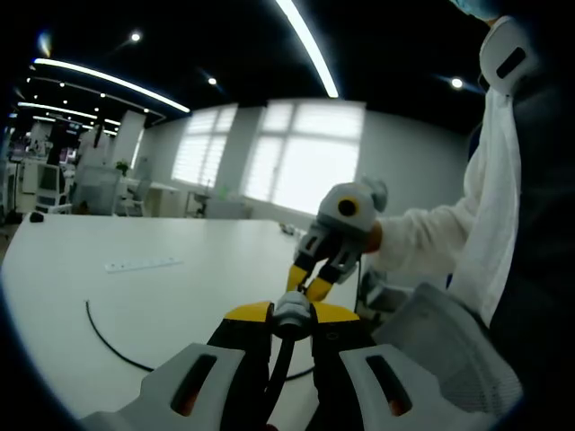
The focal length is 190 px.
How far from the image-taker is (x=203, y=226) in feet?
3.83

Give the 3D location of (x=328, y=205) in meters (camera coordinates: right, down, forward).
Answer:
(0.050, -0.017, 0.244)

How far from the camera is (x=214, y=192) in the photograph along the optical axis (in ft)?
10.53

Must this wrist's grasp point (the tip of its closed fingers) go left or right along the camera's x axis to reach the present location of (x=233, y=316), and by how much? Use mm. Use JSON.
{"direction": "left", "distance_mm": 32}

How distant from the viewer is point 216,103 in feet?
10.79

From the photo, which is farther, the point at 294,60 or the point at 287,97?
the point at 287,97

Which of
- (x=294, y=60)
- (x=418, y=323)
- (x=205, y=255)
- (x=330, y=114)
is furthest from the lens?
(x=330, y=114)

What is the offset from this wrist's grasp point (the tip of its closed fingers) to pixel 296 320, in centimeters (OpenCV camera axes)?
(0.0, -0.6, -2.7)

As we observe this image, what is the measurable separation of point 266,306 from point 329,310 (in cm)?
3.4

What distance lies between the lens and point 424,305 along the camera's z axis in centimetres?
23.0

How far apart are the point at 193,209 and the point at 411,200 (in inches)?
137.42

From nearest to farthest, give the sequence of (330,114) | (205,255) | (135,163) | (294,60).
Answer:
(205,255) < (294,60) < (330,114) < (135,163)

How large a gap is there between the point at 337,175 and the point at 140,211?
2868 mm

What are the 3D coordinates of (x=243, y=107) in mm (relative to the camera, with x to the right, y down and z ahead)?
(-848, -2050, 3027)

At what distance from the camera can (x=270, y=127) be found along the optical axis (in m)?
2.84

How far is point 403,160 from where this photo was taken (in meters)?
2.05

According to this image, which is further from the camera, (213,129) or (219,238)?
(213,129)

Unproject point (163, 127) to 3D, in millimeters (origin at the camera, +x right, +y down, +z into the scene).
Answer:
(-3545, -2545, 4069)

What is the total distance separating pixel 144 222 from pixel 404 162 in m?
2.68

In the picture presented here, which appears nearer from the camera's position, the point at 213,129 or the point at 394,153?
the point at 394,153

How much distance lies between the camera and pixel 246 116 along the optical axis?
3.00m

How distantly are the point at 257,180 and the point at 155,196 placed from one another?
6.100ft

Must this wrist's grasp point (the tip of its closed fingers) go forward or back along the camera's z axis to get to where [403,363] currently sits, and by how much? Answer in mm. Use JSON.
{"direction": "back", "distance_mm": 72}

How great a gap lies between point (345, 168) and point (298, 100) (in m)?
1.40

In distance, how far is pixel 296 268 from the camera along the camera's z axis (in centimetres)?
21.4

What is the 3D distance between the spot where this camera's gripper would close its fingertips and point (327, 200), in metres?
0.16

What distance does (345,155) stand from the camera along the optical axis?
7.865ft
